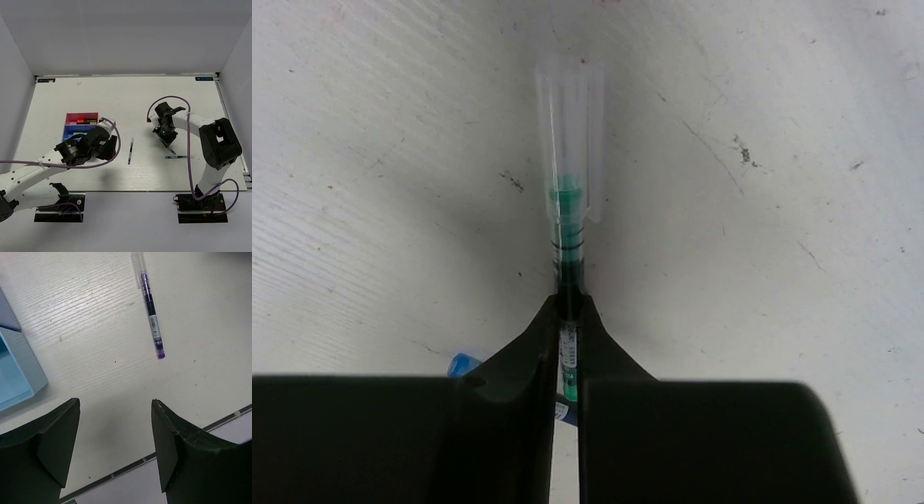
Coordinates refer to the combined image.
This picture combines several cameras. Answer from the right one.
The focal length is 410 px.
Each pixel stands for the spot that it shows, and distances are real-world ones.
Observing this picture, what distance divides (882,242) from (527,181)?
11.0cm

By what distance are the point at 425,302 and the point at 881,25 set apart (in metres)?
0.150

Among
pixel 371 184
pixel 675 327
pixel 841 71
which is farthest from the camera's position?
pixel 675 327

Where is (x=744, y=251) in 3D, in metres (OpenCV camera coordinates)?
(0.049, -0.002, 0.129)

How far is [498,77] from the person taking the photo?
3.65 inches

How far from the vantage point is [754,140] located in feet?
0.338

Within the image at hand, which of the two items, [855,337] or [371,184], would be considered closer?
[371,184]

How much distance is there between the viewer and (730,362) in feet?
0.568

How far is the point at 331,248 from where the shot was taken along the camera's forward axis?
13.0 centimetres

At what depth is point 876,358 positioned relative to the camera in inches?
6.73

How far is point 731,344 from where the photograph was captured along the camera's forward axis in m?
0.165

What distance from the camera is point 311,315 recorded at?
0.154 m

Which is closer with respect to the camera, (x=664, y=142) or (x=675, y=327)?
(x=664, y=142)

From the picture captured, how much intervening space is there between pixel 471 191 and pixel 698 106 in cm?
6.3

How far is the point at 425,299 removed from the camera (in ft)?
0.483

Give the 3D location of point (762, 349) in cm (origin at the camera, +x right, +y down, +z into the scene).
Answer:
(7.1, 3.7, 16.7)

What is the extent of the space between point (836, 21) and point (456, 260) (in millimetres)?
118

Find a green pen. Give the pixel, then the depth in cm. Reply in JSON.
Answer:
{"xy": [565, 200], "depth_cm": 11.4}
